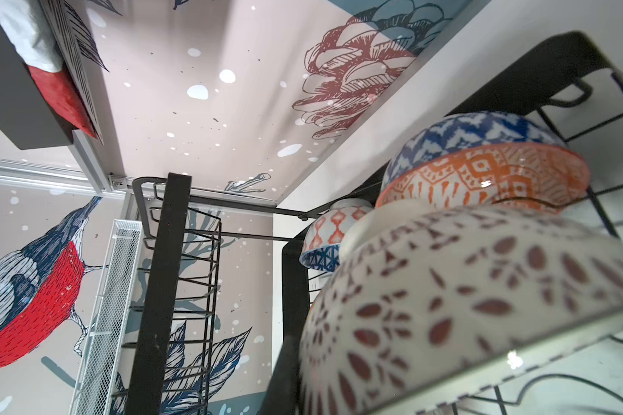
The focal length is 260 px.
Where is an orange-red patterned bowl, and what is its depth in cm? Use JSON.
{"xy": [535, 175], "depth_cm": 12.4}
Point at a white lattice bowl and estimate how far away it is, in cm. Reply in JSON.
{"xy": [409, 296], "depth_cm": 5.5}
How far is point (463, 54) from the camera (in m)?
0.257
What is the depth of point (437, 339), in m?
0.047
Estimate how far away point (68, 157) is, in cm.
53.4
